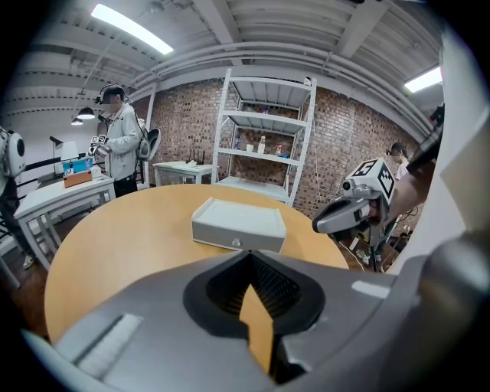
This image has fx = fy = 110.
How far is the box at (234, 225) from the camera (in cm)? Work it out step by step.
Real size ≈ 23.7 cm
Edge pixels: (192, 218), (286, 234)
Size in the image = sqrt((286 - 192)^2 + (234 - 218)^2) = 95 px
Distance from the camera = focal length * real size / size in the image = 110 * 23.7 / 95 = 27.4 cm
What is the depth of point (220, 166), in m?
1.908
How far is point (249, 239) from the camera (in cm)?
27.4
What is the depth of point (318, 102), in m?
1.322
